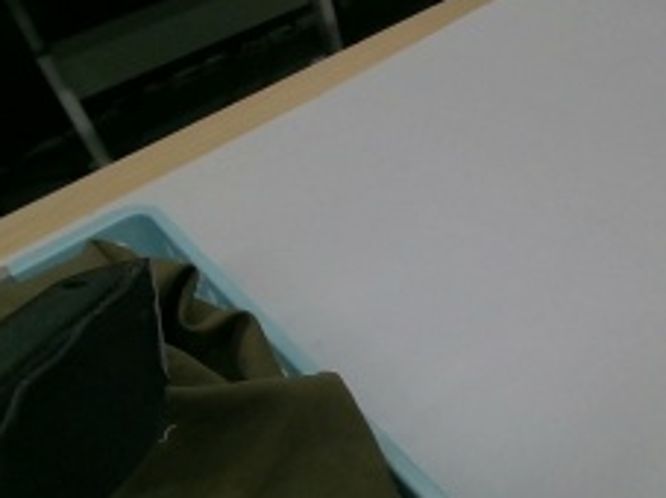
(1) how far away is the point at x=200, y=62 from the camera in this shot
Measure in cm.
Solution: 221.5 centimeters
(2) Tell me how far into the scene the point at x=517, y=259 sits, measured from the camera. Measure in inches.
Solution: 13.2 inches
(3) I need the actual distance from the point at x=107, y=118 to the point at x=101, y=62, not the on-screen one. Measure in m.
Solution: 0.464 meters
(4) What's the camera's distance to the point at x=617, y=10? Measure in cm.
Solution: 53.7 centimeters
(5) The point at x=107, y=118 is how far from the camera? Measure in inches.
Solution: 83.4 inches
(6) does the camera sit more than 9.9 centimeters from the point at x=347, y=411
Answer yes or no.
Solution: Yes
